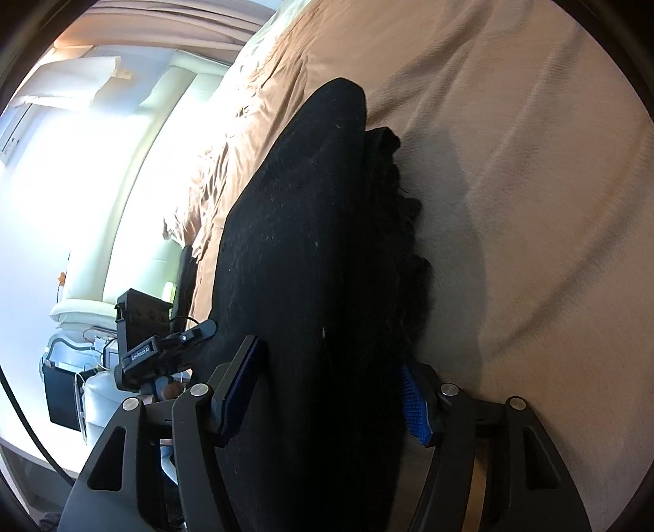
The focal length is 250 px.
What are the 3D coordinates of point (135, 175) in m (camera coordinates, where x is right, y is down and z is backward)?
(-0.809, -0.434, -0.846)

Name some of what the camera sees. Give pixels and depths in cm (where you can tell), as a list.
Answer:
- pale chair (135, 246): 84.0 cm
- pants (302, 246)

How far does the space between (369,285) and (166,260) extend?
1025mm

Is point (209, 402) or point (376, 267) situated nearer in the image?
point (209, 402)

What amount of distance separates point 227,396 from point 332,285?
0.052 meters

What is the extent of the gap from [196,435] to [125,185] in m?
1.193

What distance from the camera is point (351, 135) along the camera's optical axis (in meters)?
0.106

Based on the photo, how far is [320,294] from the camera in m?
0.090

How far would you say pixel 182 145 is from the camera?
37.94 inches

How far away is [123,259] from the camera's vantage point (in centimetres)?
81.0

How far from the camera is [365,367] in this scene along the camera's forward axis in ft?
0.302

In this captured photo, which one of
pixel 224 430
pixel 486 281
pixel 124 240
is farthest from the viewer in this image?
pixel 124 240

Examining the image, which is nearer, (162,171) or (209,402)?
(209,402)

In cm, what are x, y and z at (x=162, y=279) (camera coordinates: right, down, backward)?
(-63.2, 1.1, -88.7)

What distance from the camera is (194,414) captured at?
62mm

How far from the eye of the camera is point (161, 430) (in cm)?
6.1

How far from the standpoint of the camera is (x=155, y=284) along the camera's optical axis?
871 mm

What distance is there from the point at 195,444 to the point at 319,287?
0.065 m
